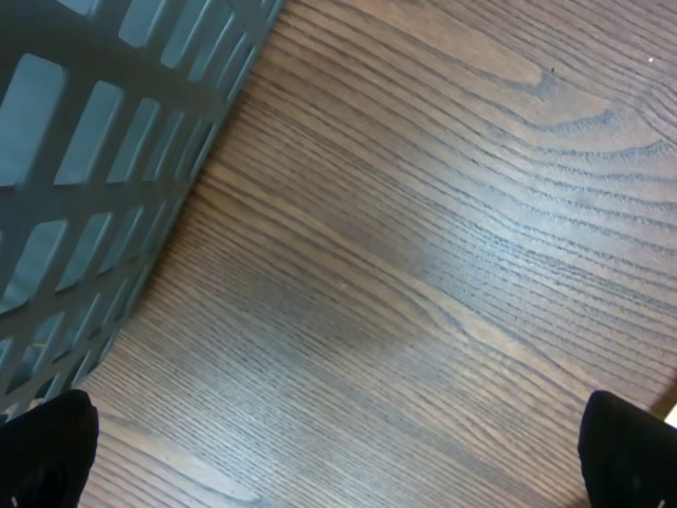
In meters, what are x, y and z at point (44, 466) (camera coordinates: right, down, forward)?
(-0.052, 0.037, 0.079)

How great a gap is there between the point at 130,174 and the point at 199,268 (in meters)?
0.104

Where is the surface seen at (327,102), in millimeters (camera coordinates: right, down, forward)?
(-6, -79, 240)

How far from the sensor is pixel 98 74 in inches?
4.37

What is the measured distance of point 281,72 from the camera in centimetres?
24.0

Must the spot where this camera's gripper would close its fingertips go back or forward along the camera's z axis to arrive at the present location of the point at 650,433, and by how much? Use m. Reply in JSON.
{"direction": "back", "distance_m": 0.021}

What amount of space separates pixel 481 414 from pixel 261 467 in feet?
0.431

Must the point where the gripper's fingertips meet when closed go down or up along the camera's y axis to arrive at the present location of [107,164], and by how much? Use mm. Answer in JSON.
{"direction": "up", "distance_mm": 62}

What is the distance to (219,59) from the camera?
185 mm

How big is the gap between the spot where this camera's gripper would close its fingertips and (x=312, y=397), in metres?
0.173

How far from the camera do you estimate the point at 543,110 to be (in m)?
0.233

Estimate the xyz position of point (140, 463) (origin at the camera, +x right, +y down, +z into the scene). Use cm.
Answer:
(-12.1, 12.8, 27.5)

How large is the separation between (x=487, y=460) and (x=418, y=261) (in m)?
0.120

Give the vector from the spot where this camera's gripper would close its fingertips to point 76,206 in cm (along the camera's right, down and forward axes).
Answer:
(-7.5, -4.8, 3.9)

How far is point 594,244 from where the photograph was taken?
0.239m

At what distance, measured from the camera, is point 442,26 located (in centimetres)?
23.1

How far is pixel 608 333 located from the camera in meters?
0.244

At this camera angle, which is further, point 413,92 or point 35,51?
point 413,92

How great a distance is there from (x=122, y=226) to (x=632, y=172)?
242 mm

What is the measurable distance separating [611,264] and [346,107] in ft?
0.527

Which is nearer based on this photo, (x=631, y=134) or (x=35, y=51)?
(x=35, y=51)

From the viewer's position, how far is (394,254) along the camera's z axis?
0.812 ft

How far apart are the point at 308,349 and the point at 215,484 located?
0.104 metres

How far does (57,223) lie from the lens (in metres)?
0.137
